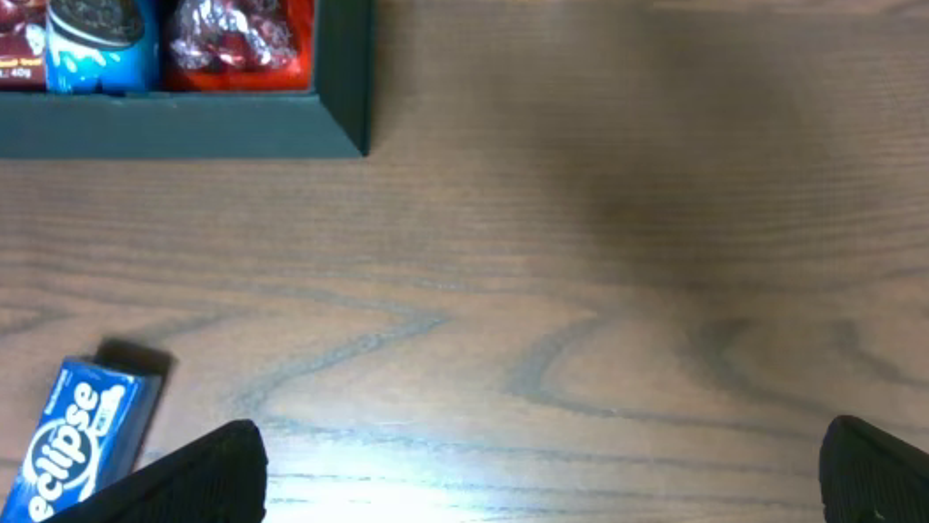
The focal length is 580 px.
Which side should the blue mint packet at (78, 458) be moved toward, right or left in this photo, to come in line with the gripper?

right

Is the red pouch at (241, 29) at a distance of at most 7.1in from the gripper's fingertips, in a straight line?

nope

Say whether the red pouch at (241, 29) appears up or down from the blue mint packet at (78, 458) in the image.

up

